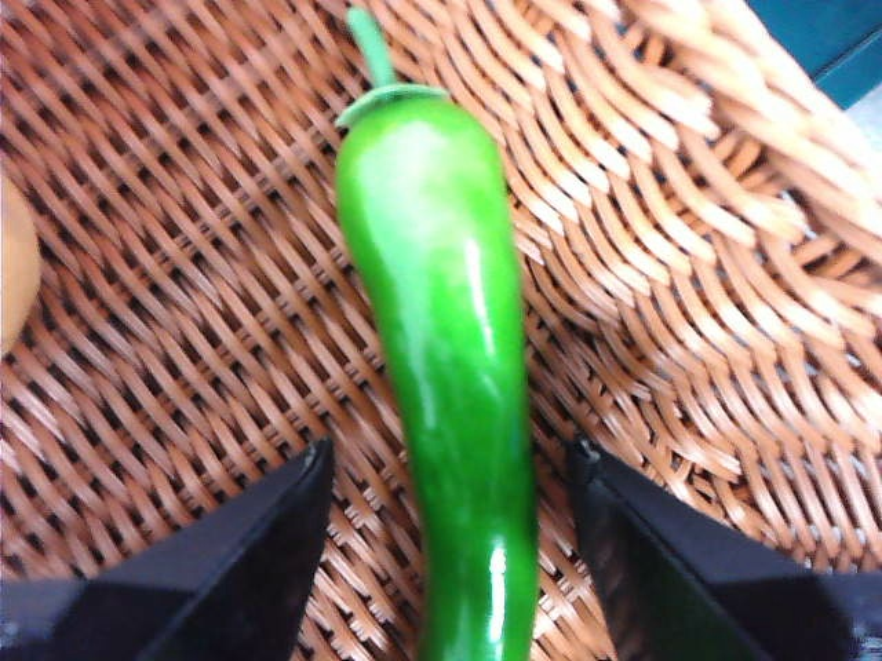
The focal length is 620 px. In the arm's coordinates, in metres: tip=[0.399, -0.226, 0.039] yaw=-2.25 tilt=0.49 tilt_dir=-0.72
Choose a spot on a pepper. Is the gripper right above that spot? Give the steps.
Pepper: at (441, 371)
Spot straight below the gripper: (456, 481)
Error right in the image ≈ -0.003 m
Error up in the image ≈ 0.022 m
Image right, in the arm's axes = (cos(yaw), sin(yaw)) = (cos(-2.25), sin(-2.25)) = (-0.628, -0.778)
Image up, in the arm's axes = (-sin(yaw), cos(yaw)) = (0.778, -0.628)
Move = error right * image right + error up * image up = -0.003 * (-0.628, -0.778) + 0.022 * (0.778, -0.628) = (0.019, -0.011) m
Target = tip + move = (0.399, -0.226) + (0.019, -0.011) = (0.418, -0.237) m
Length of the move = sqrt(0.019^2 + (-0.011)^2) = 0.022 m
Lined up (within 0.02 m)? 0.022 >= 0.02, so no
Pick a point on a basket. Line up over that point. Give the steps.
Basket: at (207, 274)
Spot straight below the gripper: (456, 481)
Error right in the image ≈ -0.055 m
Error up in the image ≈ 0.046 m
Image right, in the arm's axes = (cos(yaw), sin(yaw)) = (cos(-2.25), sin(-2.25)) = (-0.628, -0.778)
Image up, in the arm's axes = (-sin(yaw), cos(yaw)) = (0.778, -0.628)
Move = error right * image right + error up * image up = -0.055 * (-0.628, -0.778) + 0.046 * (0.778, -0.628) = (0.070, 0.014) m
Target = tip + move = (0.399, -0.226) + (0.070, 0.014) = (0.469, -0.212) m
Length of the move = sqrt(0.070^2 + 0.014^2) = 0.071 m
Lined up already (within 0.02 m)? 0.071 >= 0.02, so no
